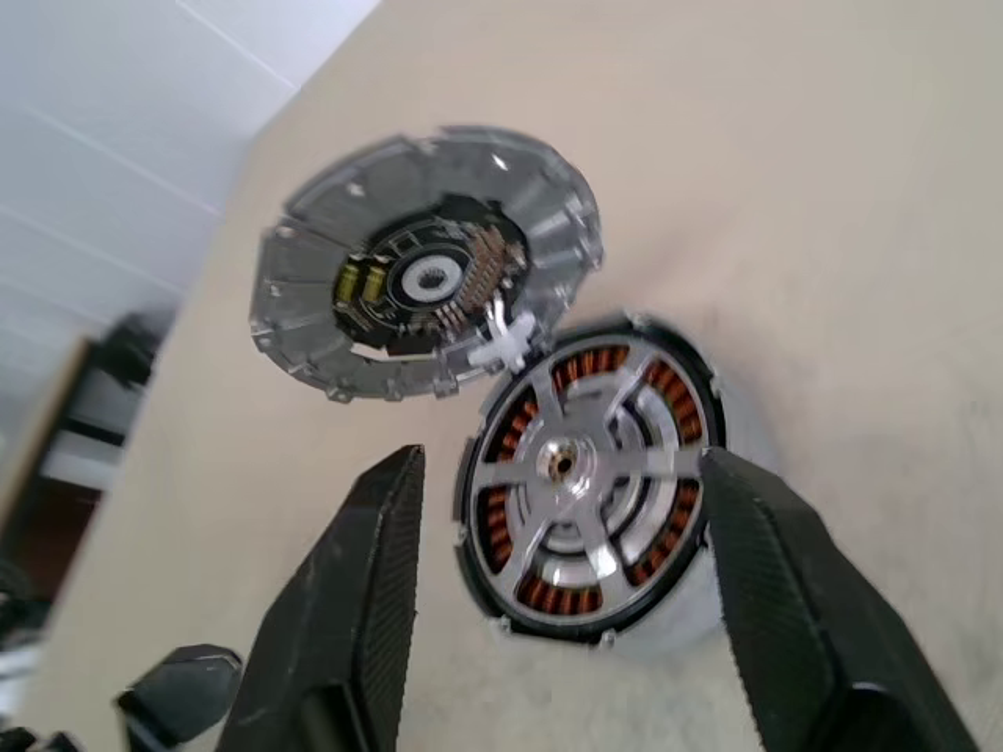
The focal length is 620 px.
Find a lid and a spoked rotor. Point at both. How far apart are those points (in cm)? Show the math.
Lid: pixel (425, 282), depth ≈ 16.3 cm
Spoked rotor: pixel (586, 480), depth ≈ 15.8 cm
Gap across the image ≈ 6.6 cm
Depth gap = 16.3 - 15.8 = 0.5 cm
Straight-line distance = √(gap across the image² + depth gap²) = √(6.6² + 0.5²) = 6.6 cm
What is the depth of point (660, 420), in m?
0.150
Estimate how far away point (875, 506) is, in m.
0.129
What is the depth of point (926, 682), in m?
0.062
